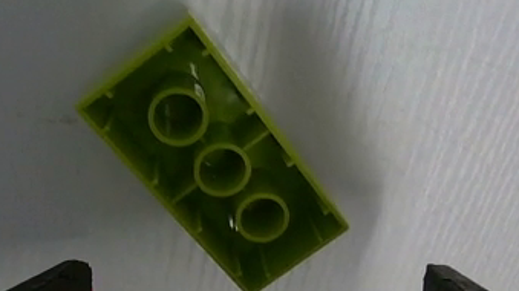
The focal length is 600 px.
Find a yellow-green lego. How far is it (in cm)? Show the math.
Pixel: (179, 117)
Edge pixels: (163, 204), (270, 120)
Apparent size = √((270 - 163)² + (204 - 120)²) = 136 px
Actual size ≈ 3.1 cm
Distance from the camera = focal length · actual size / apparent size = 600 · 3.1 / 136 = 13.7 cm
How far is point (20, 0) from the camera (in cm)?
13.6
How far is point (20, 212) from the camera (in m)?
0.158
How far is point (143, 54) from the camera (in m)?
0.123
